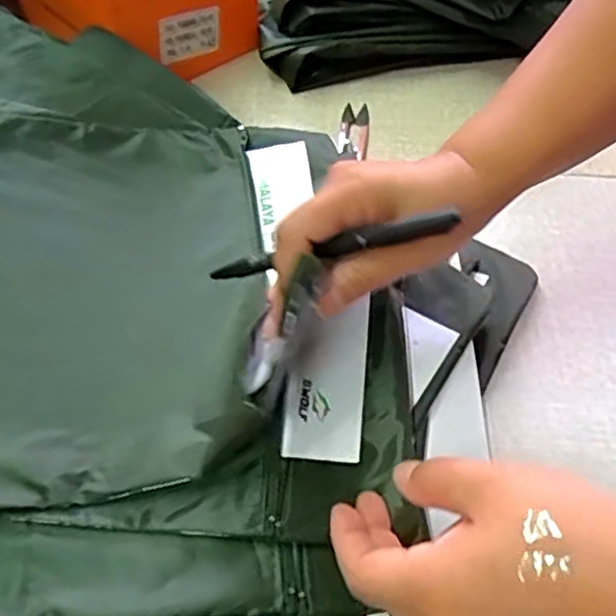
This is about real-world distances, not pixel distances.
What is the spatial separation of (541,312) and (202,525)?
24.3cm

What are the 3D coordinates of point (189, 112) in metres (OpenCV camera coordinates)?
(-0.087, -0.147, 0.493)

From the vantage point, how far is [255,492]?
330 millimetres

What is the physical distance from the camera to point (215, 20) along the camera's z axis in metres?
0.570

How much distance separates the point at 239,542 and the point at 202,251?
0.582 ft

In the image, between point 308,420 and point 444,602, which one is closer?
point 444,602

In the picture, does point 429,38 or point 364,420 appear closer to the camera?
point 364,420

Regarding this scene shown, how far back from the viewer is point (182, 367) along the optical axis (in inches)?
14.75

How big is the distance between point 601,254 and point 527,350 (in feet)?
0.358

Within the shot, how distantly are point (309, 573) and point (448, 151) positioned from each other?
8.66 inches

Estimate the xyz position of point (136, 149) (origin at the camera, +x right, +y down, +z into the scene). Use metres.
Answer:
(-0.119, -0.112, 0.466)

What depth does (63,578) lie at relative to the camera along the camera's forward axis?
1.023 feet

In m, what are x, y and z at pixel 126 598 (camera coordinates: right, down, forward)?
(-0.077, 0.123, 0.307)

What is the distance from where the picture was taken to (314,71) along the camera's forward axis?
57.6cm

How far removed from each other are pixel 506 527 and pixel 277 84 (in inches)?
18.28

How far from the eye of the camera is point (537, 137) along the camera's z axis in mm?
342

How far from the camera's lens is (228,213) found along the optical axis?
0.443 meters

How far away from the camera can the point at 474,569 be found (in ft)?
0.789

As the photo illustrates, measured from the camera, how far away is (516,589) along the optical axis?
23.4 centimetres

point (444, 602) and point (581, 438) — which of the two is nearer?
point (444, 602)

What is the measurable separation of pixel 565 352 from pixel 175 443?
0.239m

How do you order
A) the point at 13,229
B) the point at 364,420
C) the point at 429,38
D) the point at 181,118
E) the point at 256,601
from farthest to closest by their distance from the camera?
1. the point at 429,38
2. the point at 181,118
3. the point at 13,229
4. the point at 364,420
5. the point at 256,601

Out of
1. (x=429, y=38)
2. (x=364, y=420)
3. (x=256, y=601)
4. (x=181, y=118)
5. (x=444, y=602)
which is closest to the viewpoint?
(x=444, y=602)
